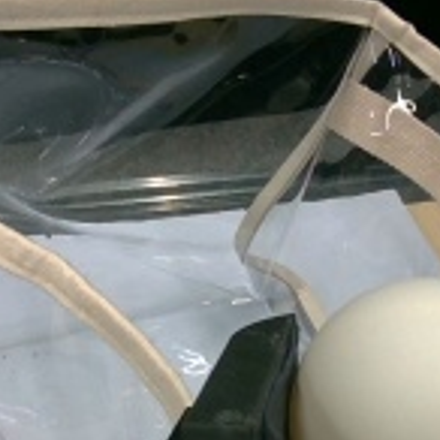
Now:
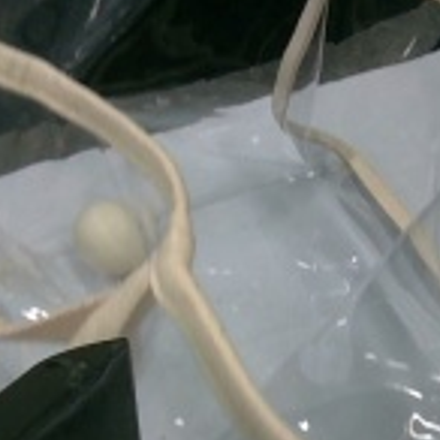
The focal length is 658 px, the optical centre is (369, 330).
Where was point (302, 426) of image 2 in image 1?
out of view
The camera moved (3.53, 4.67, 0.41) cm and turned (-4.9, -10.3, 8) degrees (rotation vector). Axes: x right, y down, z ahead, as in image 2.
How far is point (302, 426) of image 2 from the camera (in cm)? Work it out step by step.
Same point in image 1: out of view, so can't triangulate
Depth by eye ≈ 31.4 cm
